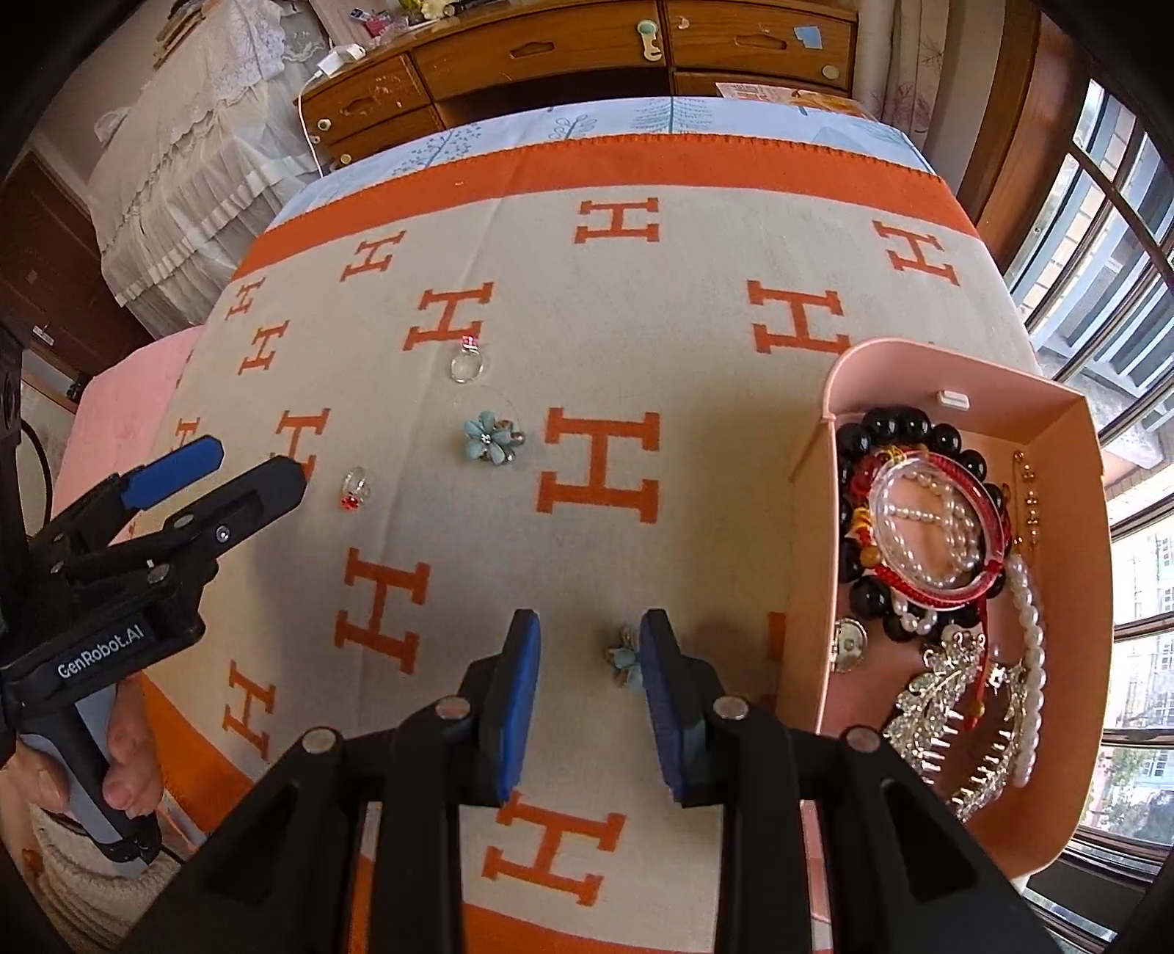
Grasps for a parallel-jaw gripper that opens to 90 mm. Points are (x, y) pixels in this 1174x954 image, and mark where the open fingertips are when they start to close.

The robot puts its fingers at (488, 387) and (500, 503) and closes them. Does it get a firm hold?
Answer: Yes

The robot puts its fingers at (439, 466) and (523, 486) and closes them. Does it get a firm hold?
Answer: No

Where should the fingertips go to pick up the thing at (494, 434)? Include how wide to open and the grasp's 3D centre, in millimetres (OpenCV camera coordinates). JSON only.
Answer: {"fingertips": [[455, 431], [537, 450]], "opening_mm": 40, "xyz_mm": [-38, -27, 179]}

